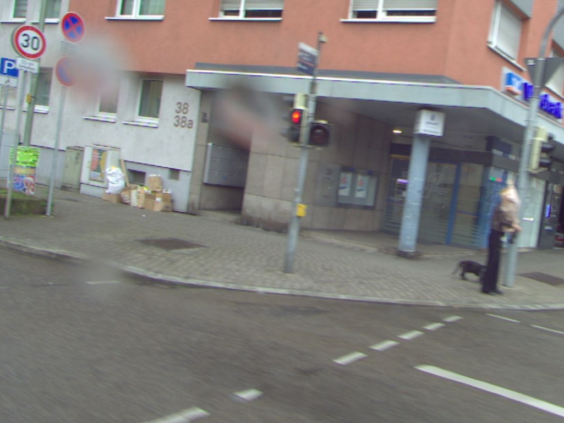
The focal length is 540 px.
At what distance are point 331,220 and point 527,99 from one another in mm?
5614

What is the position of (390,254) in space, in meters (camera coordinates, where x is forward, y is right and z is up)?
(11.79, 2.40, -0.92)

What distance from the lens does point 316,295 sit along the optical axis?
8557 mm

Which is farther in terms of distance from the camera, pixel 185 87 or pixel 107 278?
pixel 185 87

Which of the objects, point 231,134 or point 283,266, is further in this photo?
point 231,134

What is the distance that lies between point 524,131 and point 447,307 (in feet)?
16.0

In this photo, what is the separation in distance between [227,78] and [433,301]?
7.59 metres

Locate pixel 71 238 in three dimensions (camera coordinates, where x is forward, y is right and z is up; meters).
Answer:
(10.70, -3.76, -0.46)

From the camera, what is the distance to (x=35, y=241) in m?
10.2

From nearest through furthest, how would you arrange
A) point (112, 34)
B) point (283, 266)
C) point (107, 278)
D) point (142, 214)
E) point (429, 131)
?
1. point (107, 278)
2. point (283, 266)
3. point (429, 131)
4. point (142, 214)
5. point (112, 34)

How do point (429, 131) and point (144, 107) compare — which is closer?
point (429, 131)

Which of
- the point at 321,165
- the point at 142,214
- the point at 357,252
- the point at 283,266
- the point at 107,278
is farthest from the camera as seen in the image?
the point at 142,214

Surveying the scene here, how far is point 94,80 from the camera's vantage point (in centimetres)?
1746

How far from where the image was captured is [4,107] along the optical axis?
20186 mm

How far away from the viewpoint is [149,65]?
15456 millimetres

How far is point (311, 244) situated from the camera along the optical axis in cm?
1291

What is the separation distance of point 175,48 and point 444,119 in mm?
7633

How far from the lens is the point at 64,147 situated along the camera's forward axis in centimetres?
1795

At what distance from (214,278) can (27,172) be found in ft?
24.2

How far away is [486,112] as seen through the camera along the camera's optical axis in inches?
390

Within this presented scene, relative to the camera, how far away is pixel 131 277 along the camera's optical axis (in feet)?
28.2

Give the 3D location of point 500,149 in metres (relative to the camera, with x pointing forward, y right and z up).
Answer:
(14.27, 6.05, 1.64)

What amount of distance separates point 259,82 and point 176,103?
331 centimetres
